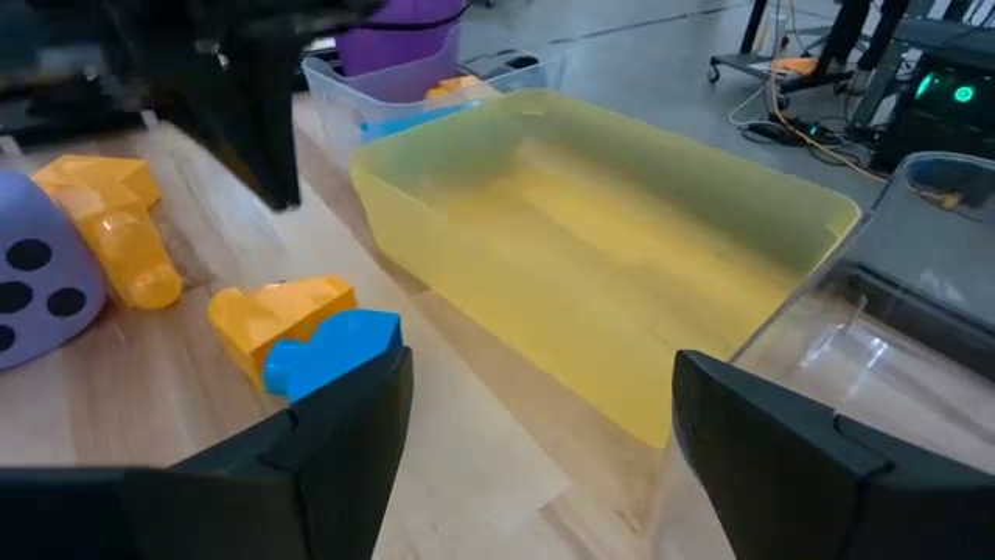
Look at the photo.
end effector tip to the blue block @ (358, 335) distance = 159 mm
sideways move to the purple die = left 241 mm
fingertip approach distance the purple die = 145 mm
the orange block @ (277, 313) separation from fingertips = 191 mm
